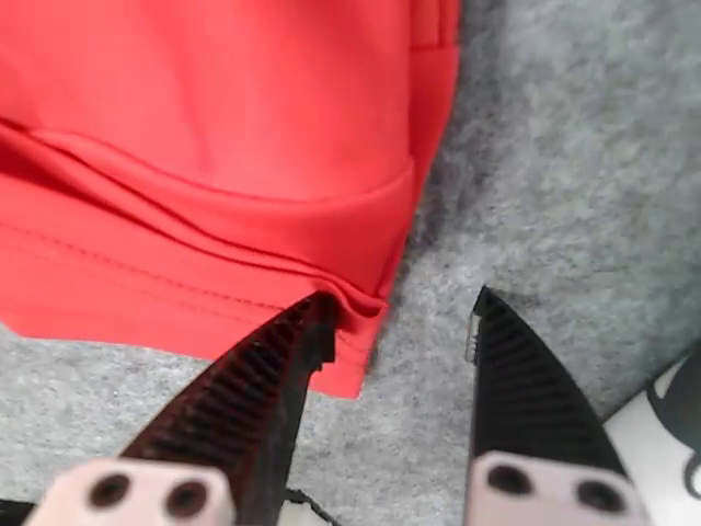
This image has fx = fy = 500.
Of the spot at pixel (412, 350) and the spot at pixel (597, 486), the lower depth value goes to the spot at pixel (597, 486).
The distance between the lens and the spot at pixel (494, 48) is 9 cm.
From the viewpoint of this photo, the spot at pixel (215, 184) is 11 cm away.
The spot at pixel (349, 103) appears at a camera distance of 9 cm.
Seen from the camera, the spot at pixel (32, 36) lies at a depth of 10 cm.
The vector from the spot at pixel (412, 350) to the spot at pixel (215, 184) has a length of 7 cm.
distance from the spot at pixel (597, 486) to the spot at pixel (494, 48) is roughly 7 cm
From where the picture was taken, the spot at pixel (355, 112) is about 9 cm away.
